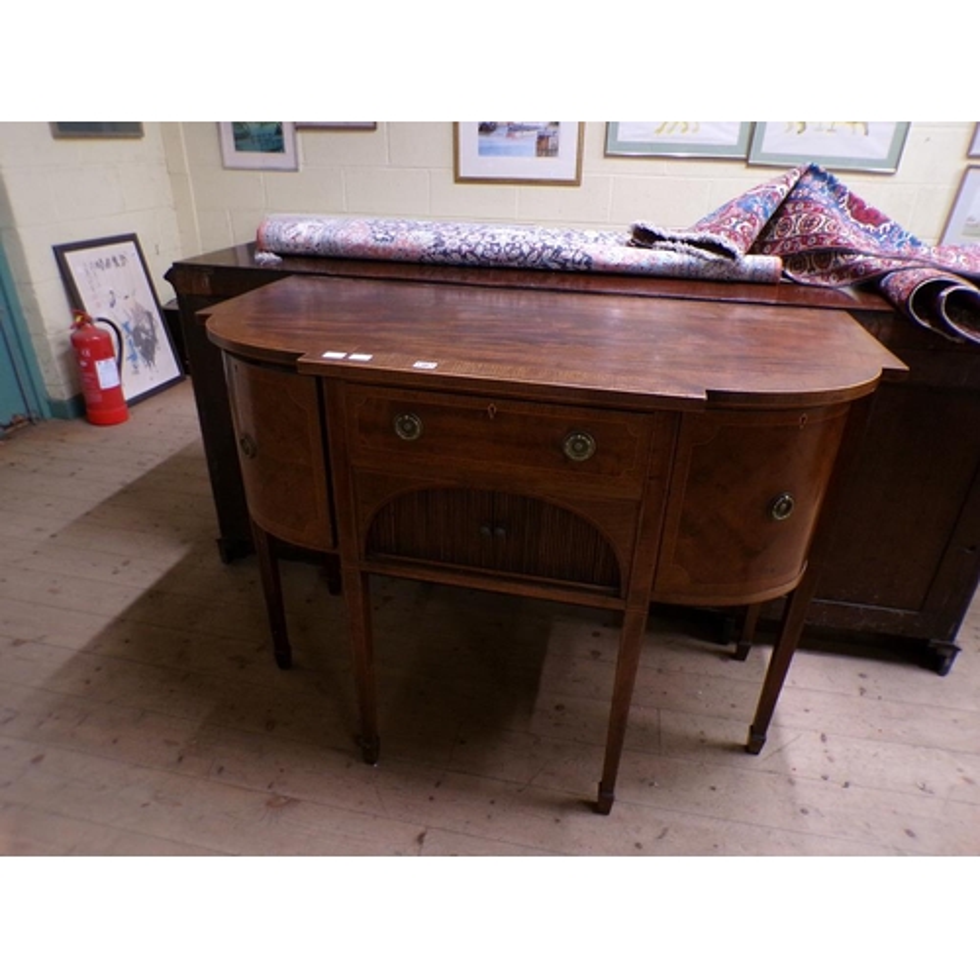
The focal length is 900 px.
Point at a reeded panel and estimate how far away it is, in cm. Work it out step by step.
Location: (494, 536)
Edges: (375, 518), (614, 555)
Apparent size = √((614 − 375)² + (555 − 518)²) = 242 px
True size ≈ 47.4 cm
Distance = focal length × true size / apparent size = 900 × 47.4 / 242 = 176.3 cm
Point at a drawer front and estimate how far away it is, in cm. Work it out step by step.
Location: (498, 441)
Edges: (349, 422), (647, 457)
Apparent size = √((647 − 349)² + (457 − 422)²) = 300 px
True size ≈ 54.2 cm
Distance = focal length × true size / apparent size = 900 × 54.2 / 300 = 162.6 cm
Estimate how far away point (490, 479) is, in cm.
165.7
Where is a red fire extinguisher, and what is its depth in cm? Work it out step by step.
Location: (98, 369)
Edges: (87, 314), (110, 424)
Apparent size = √((110 − 87)² + (424 − 314)²) = 112 px
True size ≈ 47.7 cm
Distance = focal length × true size / apparent size = 900 × 47.7 / 112 = 383.3 cm
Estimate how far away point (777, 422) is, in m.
1.557
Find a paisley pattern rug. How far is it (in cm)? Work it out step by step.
Location: (496, 245)
Edges: (261, 230), (779, 265)
Apparent size = √((779 − 261)² + (265 − 230)²) = 519 px
True size ≈ 131.8 cm
Distance = focal length × true size / apparent size = 900 × 131.8 / 519 = 228.6 cm
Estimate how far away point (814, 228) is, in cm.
219.2
